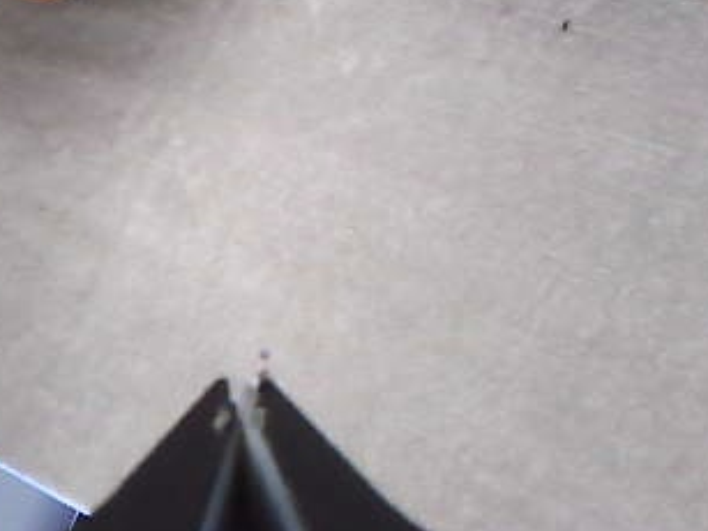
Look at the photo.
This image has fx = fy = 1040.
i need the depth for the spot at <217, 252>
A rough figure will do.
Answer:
I'd say 43 cm.
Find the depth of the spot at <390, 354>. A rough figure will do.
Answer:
Roughly 40 cm from the viewpoint.
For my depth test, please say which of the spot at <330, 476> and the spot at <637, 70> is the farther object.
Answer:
Farther: the spot at <637, 70>
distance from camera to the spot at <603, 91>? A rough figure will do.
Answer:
The spot at <603, 91> sits about 41 cm away.
